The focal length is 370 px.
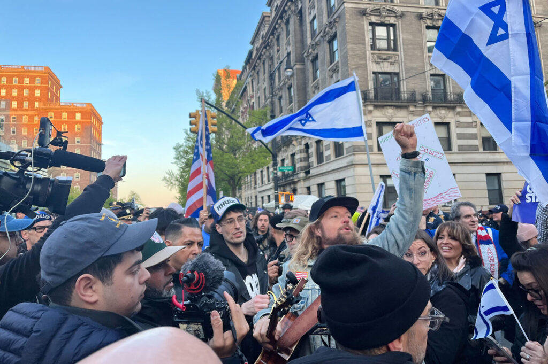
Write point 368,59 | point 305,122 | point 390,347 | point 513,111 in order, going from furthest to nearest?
point 368,59, point 305,122, point 513,111, point 390,347

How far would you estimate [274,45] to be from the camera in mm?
40375

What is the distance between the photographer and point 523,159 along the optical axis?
3012 millimetres

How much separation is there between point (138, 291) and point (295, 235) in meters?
3.08

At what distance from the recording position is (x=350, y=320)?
1.46m

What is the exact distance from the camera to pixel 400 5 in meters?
25.1

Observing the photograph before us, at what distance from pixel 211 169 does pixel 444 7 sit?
935 inches

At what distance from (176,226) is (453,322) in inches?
103

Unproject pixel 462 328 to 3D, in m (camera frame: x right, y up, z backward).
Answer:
(1.40, -1.09, -2.76)

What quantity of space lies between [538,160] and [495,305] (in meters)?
1.22

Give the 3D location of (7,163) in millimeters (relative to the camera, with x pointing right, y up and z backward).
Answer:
(-7686, 524, -10703)

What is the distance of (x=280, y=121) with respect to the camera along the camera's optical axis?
8438mm

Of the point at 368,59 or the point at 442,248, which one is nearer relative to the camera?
the point at 442,248

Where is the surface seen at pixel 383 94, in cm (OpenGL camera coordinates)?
(732, 587, -2486)

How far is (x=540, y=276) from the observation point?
266 cm

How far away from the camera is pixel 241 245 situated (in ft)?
14.5

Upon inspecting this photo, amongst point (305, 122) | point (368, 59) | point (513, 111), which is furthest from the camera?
point (368, 59)

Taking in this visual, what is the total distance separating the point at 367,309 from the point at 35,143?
95.4 inches

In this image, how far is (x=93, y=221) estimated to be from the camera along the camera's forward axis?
1.82m

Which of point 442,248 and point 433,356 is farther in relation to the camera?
point 442,248

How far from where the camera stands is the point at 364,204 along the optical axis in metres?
23.5

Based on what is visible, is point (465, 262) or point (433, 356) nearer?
point (433, 356)

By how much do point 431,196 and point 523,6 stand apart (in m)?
3.62
